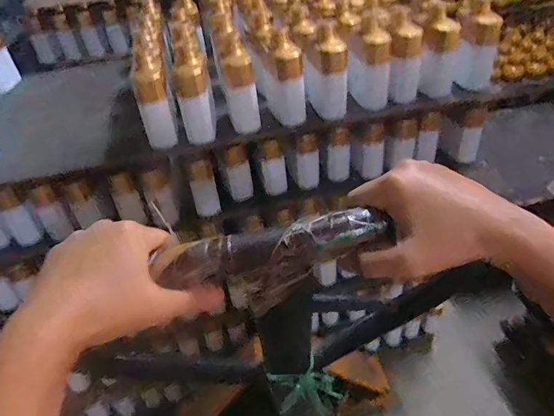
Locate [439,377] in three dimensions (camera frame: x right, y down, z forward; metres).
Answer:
(0.506, 0.527, 1.260)

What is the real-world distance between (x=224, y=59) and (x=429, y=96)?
0.425 m

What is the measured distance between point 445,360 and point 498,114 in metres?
0.996

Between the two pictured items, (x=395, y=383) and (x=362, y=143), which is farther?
(x=395, y=383)

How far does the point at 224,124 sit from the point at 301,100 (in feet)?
0.547

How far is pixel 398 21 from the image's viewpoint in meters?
0.744

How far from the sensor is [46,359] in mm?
210

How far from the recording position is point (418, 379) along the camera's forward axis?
4.160ft

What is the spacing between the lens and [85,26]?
125.6 centimetres

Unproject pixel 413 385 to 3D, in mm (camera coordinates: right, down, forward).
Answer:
(424, 553, 1259)

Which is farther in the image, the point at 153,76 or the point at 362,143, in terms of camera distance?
the point at 362,143

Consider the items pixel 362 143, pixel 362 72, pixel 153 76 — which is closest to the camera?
pixel 153 76

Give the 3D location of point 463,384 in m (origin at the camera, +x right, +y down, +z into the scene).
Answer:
(0.571, 0.538, 1.233)

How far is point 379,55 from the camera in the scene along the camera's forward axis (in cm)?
74.7

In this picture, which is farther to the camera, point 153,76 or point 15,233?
point 15,233

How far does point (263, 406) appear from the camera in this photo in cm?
123.8

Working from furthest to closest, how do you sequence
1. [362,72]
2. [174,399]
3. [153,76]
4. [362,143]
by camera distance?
[174,399] → [362,143] → [362,72] → [153,76]

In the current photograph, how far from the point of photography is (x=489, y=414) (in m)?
1.193

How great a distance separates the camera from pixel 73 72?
1250mm

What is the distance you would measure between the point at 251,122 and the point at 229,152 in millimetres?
107

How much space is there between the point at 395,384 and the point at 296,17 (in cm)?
108.3

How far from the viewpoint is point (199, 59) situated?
2.365 feet

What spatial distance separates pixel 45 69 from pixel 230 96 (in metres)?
0.834
